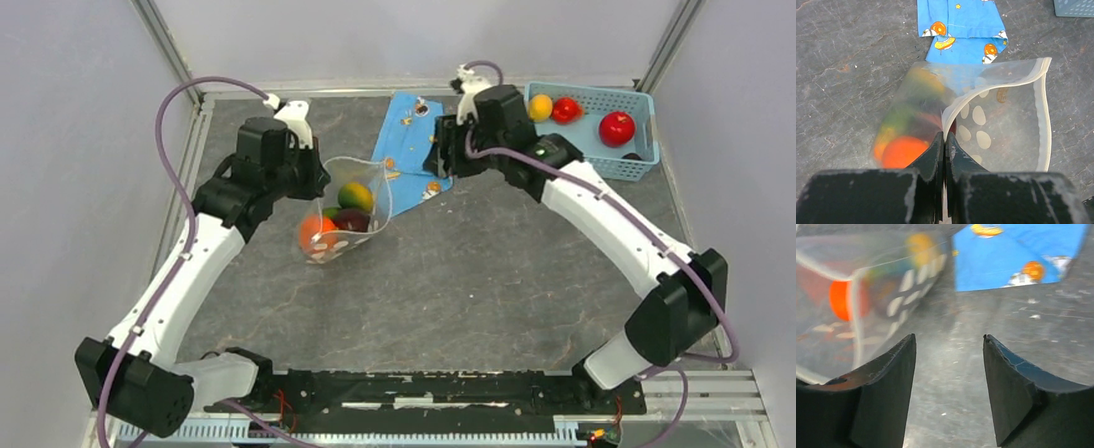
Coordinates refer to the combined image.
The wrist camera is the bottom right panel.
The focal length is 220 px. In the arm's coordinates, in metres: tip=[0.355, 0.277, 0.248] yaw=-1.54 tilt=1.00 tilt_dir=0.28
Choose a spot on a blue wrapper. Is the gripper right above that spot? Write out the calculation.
Blue wrapper: pixel (1020, 243)
Spot straight below the gripper: (1001, 331)
Error right in the image ≈ 0.032 m
Error up in the image ≈ 0.141 m
Image right, in the arm's axes = (cos(yaw), sin(yaw)) = (cos(-1.54), sin(-1.54)) = (0.031, -1.000)
Image up, in the arm's axes = (-sin(yaw), cos(yaw)) = (1.000, 0.031)
Move = error right × image right + error up × image up = 0.032 × (0.031, -1.000) + 0.141 × (1.000, 0.031) = (0.142, -0.028) m
Target = tip + move = (0.355, 0.277) + (0.142, -0.028) = (0.497, 0.249) m
Distance to move = √(0.142² + (-0.028)²) = 0.145 m
Lined up (within 0.02 m)? 0.145 ≥ 0.02, so no
